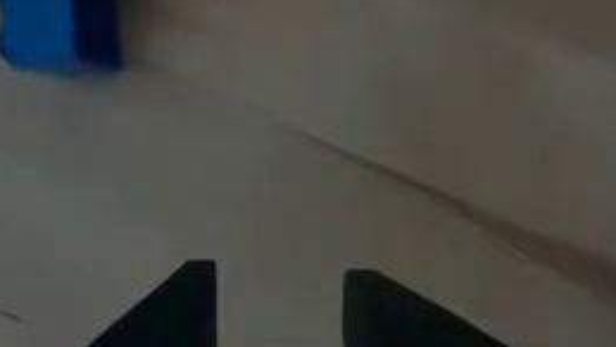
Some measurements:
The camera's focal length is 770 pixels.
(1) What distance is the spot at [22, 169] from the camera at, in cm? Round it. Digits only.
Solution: 22
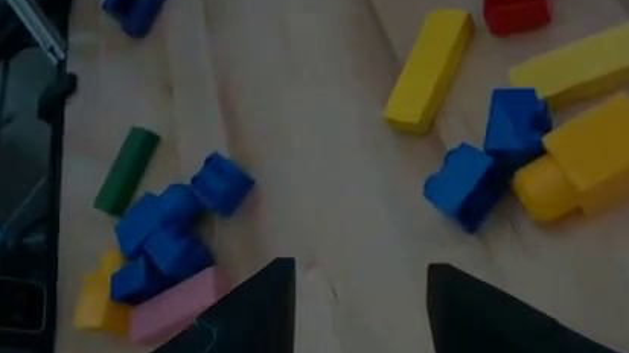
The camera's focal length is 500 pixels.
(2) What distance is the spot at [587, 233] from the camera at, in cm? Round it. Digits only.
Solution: 22
